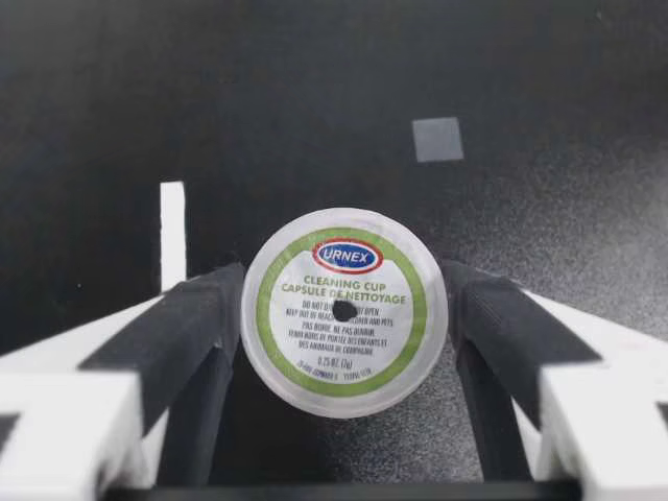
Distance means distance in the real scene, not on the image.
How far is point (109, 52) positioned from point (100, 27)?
13mm

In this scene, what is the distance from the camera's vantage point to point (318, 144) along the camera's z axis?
0.27 meters

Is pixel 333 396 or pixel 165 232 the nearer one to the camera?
pixel 333 396

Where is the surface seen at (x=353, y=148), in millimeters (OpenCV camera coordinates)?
(-1, -40, 272)

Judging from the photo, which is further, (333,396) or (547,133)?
(547,133)

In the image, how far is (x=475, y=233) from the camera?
0.866 feet

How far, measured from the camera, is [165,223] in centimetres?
26.0

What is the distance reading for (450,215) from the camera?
26.6 cm

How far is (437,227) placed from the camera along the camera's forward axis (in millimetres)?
264

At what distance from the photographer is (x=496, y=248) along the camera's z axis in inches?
10.33

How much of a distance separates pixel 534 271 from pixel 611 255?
1.25 inches

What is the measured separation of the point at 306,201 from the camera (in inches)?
10.44

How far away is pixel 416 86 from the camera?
0.28 metres

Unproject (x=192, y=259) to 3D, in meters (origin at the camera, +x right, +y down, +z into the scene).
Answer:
(-0.062, 0.005, 0.257)

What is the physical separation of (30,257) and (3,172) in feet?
0.12

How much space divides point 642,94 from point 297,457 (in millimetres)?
206

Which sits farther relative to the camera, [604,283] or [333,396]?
[604,283]
